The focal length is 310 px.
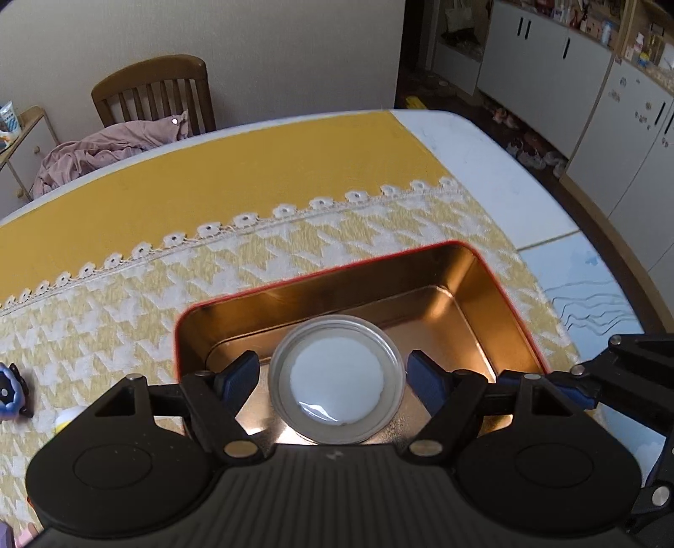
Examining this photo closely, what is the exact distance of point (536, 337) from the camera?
215mm

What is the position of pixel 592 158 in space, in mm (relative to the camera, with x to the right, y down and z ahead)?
(1510, -717, 1269)

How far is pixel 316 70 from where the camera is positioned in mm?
926

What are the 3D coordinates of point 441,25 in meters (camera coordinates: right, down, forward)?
(0.957, -2.277, 1.989)

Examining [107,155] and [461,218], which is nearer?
[461,218]

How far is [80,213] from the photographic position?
294mm

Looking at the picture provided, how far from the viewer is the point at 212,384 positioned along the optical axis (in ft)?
0.338

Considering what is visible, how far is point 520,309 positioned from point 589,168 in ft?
6.153

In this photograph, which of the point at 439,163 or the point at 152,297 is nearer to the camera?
the point at 152,297

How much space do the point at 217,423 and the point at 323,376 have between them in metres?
0.099

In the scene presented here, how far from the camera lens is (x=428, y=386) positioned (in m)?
0.118

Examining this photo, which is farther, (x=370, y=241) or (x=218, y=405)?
(x=370, y=241)

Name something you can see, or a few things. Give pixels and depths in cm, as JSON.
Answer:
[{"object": "silver-rimmed white lid", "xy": [337, 380], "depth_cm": 16.3}, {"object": "red-edged golden tin", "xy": [468, 270], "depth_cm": 19.3}, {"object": "wooden chair", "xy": [156, 97], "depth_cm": 75.6}]

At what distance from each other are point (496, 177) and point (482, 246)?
132 mm

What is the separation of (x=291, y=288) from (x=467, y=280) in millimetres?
114

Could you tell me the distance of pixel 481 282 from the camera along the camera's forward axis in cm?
18.4

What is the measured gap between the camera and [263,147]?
34.7 centimetres

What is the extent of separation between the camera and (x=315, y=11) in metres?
0.736
